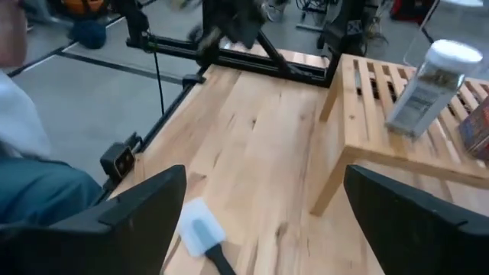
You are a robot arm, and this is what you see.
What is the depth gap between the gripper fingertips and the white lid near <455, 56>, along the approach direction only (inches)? 6.2 inches along the approach axis.
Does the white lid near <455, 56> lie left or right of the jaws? The white lid near <455, 56>? right.
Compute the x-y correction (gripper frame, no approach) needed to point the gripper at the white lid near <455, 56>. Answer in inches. Move the gripper 7.7 inches right and 1.8 inches up.
